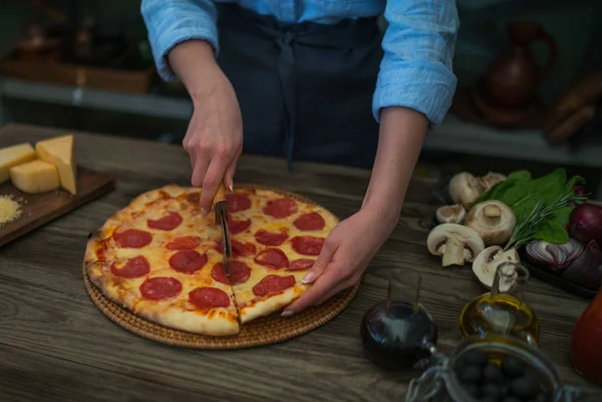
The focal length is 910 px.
the glass bottle at (399, 326) how wide
(a) 0.046 metres
(b) 0.085 metres
Answer: (b) 0.085 metres
What is the longest measurement of the pizza at (191, 257)?
(a) 0.601 metres
(b) 0.310 metres
(c) 1.166 metres
(d) 0.160 metres
Answer: (b) 0.310 metres
Please give distance of the pizza at (191, 257) from the glass bottle at (399, 326).
(a) 0.172 metres
(b) 0.316 metres
Answer: (b) 0.316 metres
